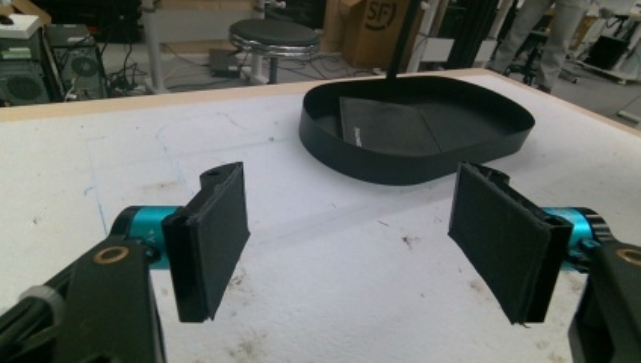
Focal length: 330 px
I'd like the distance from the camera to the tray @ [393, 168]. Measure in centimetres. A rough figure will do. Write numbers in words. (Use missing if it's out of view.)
Twenty-seven centimetres

